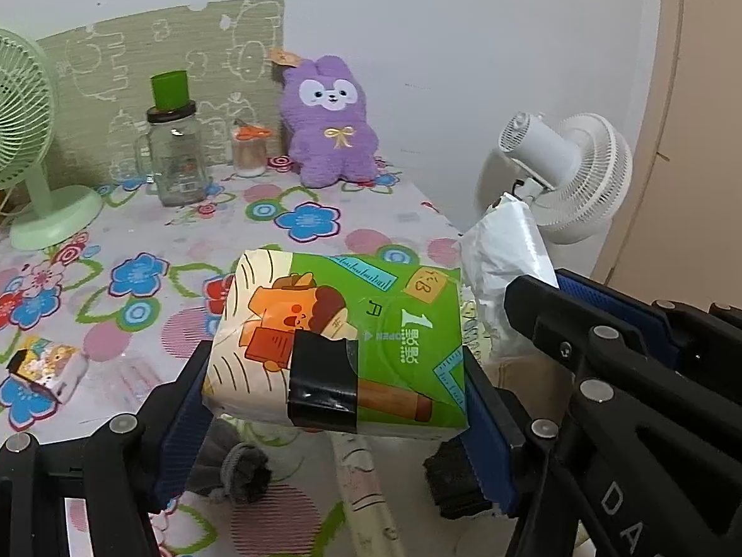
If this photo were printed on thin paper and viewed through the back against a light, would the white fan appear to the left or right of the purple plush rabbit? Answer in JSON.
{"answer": "left"}

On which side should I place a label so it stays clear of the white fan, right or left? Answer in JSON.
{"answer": "left"}

